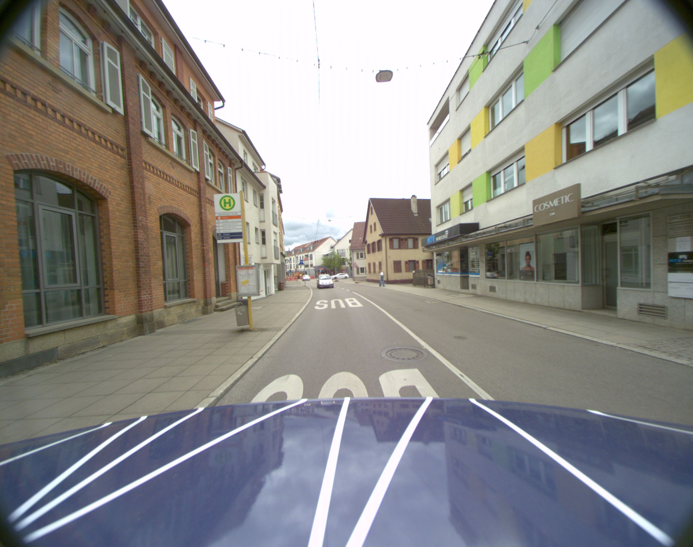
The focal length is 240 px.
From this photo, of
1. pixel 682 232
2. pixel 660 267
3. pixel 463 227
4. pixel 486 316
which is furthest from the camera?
pixel 463 227

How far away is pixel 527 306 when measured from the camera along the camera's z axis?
357 inches

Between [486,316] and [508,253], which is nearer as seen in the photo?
[486,316]

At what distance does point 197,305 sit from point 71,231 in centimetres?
487

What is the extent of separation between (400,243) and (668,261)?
2388cm

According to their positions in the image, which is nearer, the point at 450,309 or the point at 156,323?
the point at 156,323

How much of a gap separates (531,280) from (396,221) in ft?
69.3

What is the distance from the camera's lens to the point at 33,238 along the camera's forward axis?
182 inches

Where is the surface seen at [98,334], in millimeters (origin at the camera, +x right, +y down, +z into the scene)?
(-5703, 1332, 5563)

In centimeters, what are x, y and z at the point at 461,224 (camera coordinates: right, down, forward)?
(569, -258, 1222)

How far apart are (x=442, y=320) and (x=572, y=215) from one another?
4200mm

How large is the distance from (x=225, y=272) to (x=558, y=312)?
14117 mm

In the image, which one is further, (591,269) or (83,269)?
(591,269)

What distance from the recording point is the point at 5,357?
3965 millimetres

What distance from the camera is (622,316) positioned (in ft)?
19.8

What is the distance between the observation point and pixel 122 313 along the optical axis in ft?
20.3

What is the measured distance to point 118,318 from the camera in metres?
6.10

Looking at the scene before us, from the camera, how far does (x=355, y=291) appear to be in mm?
20289

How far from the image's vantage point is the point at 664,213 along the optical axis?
517 centimetres

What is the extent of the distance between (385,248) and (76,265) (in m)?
25.4

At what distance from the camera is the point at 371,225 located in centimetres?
3293

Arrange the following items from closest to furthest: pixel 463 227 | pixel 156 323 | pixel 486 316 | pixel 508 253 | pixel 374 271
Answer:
pixel 156 323, pixel 486 316, pixel 508 253, pixel 463 227, pixel 374 271

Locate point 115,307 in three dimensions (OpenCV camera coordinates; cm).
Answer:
(-575, 78, 601)
